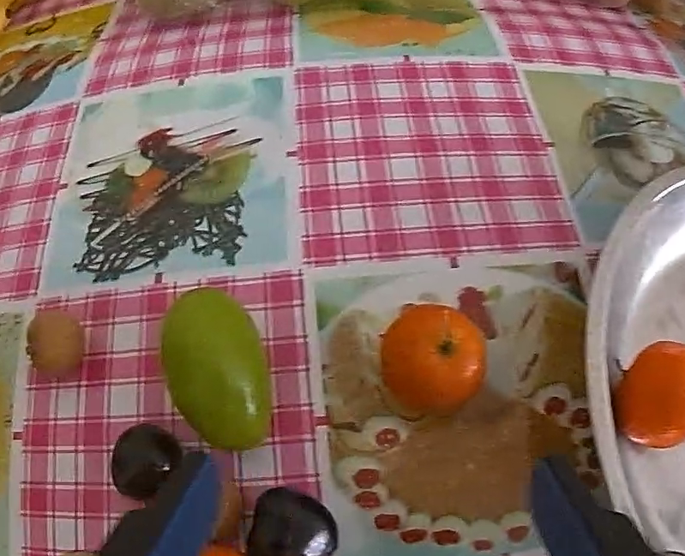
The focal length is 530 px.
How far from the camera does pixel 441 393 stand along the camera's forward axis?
0.163 meters

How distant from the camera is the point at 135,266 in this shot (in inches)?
8.32

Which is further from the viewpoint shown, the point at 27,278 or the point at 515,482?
the point at 27,278

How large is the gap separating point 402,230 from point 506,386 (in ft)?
0.253

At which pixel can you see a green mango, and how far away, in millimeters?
(214, 380), 159 millimeters

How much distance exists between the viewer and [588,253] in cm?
21.3

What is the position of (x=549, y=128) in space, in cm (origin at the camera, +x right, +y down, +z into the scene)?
(10.4, -7.7, 24.6)

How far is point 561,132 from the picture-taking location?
0.807 ft

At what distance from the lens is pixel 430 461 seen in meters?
0.174

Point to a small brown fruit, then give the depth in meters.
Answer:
(54, 342), 0.174 meters

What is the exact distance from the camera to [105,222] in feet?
0.732

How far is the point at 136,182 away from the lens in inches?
9.17

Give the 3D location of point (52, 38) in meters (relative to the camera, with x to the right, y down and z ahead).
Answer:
(-0.202, -0.169, 0.300)

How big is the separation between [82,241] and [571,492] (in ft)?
0.708

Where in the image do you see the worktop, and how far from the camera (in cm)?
(414, 143), 24.0 cm

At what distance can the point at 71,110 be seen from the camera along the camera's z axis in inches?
10.12

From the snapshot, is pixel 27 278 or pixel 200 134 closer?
pixel 27 278

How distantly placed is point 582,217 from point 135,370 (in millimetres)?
202

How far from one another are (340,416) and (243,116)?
6.05 inches

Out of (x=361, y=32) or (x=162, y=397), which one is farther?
(x=361, y=32)
